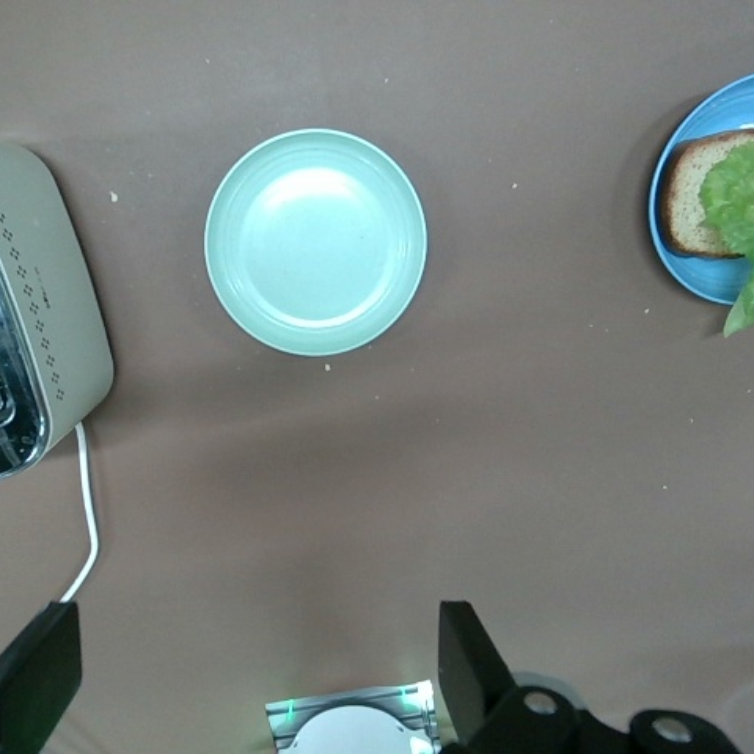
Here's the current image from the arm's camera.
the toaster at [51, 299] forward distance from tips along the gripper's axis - 0.313 m
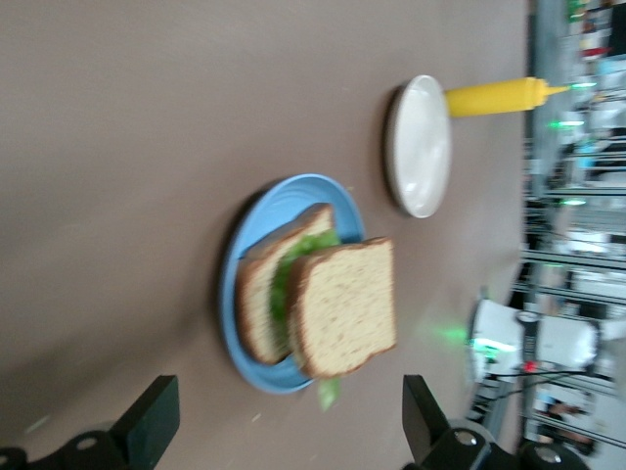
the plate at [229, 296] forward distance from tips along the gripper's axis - 0.125 m
